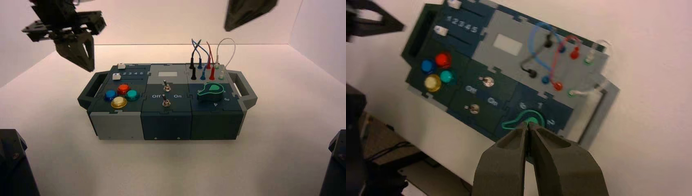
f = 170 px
Pixel 423,20 is how far from the bottom switch at 473,108?
A. 11 cm B. 20 cm
B

Checking: how far is pixel 404,76 from my camera right now?
A. 5 cm B. 21 cm C. 10 cm D. 44 cm
D

How much distance separates the camera from pixel 532,145?
A. 12 cm B. 7 cm
A

